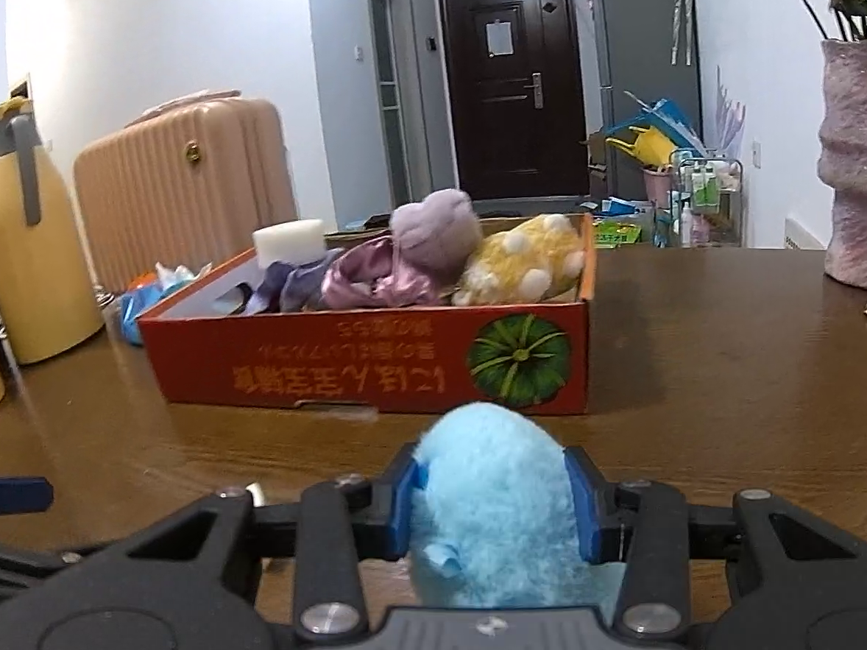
Would the fluffy light-blue soft ball need a longer hook than the yellow plush at <535, 260> to pull it in to the camera?
no
To bring the camera into contact with one of the fluffy light-blue soft ball or the lilac plush at <437, 234>, which needs less travel?
the fluffy light-blue soft ball
